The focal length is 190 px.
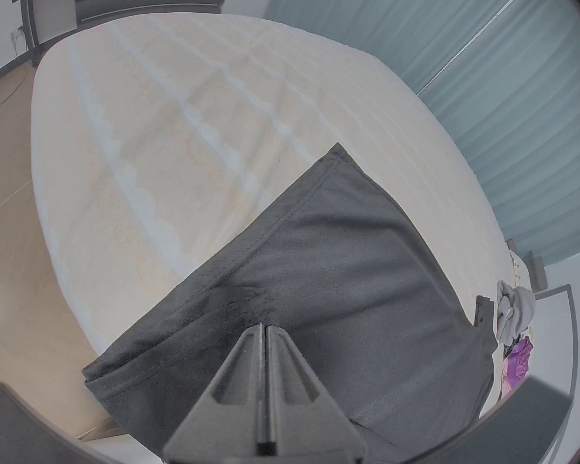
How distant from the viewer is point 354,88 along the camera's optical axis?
33.9 cm

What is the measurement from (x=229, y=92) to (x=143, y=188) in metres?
0.144

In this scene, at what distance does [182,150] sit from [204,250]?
0.083 meters

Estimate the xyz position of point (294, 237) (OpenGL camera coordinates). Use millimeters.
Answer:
(3, -4, -143)

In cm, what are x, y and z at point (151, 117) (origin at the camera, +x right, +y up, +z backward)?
(-11.6, 10.0, -12.3)

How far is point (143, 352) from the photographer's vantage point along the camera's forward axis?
0.245 feet

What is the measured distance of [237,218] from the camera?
0.431 ft

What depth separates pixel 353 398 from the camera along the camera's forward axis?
0.388ft

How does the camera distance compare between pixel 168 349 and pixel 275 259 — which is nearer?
pixel 168 349

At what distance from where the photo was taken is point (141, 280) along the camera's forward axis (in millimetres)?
91

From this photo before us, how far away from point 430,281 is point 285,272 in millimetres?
193

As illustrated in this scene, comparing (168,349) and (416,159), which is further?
(416,159)

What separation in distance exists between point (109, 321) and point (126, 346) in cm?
2.0

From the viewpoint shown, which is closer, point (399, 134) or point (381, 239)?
point (381, 239)

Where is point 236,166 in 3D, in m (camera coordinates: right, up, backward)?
(-0.042, 0.053, -0.145)

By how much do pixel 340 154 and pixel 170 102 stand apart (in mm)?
181

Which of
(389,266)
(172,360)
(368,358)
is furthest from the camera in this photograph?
(389,266)

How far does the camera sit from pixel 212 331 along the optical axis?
0.308 ft

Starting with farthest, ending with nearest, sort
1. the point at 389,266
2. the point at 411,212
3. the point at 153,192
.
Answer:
1. the point at 411,212
2. the point at 389,266
3. the point at 153,192

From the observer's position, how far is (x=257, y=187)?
0.148 meters

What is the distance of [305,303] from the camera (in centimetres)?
12.8

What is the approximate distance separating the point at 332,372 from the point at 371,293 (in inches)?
2.83

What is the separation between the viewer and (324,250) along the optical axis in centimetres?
15.0
